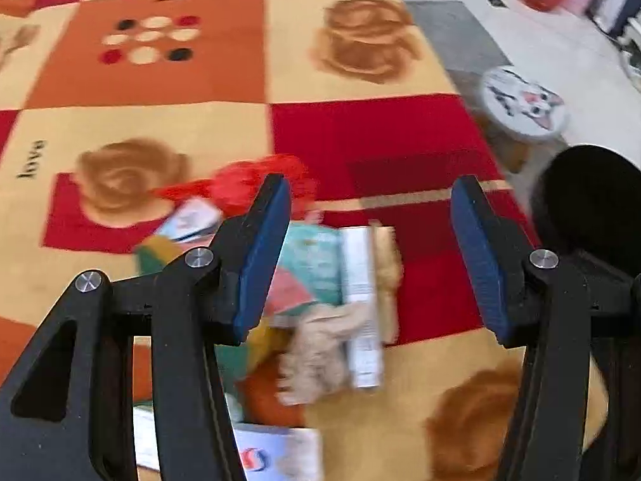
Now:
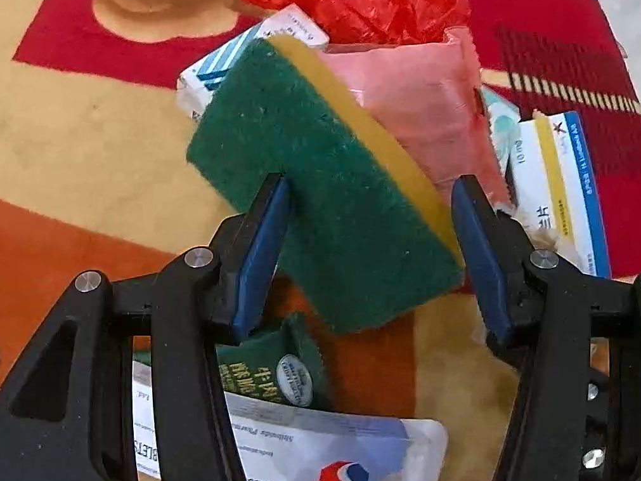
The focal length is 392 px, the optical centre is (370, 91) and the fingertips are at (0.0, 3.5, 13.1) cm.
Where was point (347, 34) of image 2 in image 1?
[228, 208]
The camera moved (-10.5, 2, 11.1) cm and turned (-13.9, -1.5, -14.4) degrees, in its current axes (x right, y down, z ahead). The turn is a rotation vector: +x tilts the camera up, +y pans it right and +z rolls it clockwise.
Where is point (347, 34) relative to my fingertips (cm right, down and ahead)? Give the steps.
Same point in image 1: (228, 208)
Lens distortion: too large to triangulate
Estimated depth ~ 18.9 cm
Right of the camera = (x - centre x) * depth / focal length = (347 - 370) * 18.9 / 392 = -1.1 cm
Down from the camera = (y - centre y) * depth / focal length = (34 - 91) * 18.9 / 392 = -2.7 cm
From the fingertips = (right, down, depth) - fingertips = (-1.1, -2.7, 18.9) - (0.0, 3.5, 13.1) = (-1.1, -6.2, 5.8) cm
Between the fingers? no
